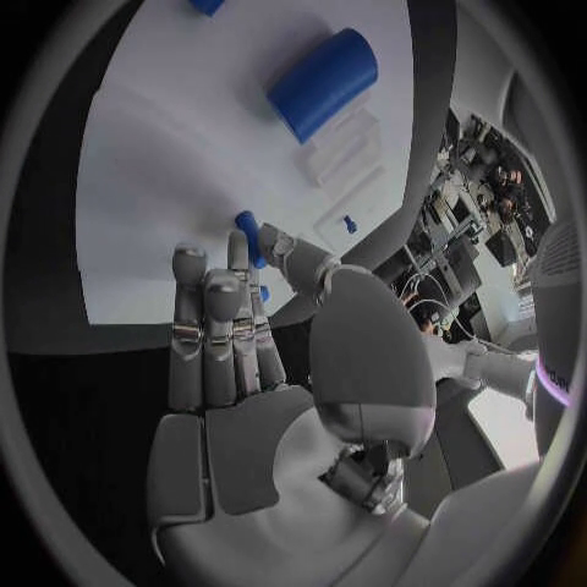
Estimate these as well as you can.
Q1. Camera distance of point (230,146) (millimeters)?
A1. 87 millimeters

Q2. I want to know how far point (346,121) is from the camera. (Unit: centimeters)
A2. 10.4 centimeters

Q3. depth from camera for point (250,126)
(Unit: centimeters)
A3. 8.5 centimeters

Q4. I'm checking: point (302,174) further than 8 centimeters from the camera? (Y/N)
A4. Y

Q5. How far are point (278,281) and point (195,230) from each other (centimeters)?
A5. 18.3 centimeters

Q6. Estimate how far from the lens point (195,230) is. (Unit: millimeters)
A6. 120 millimeters

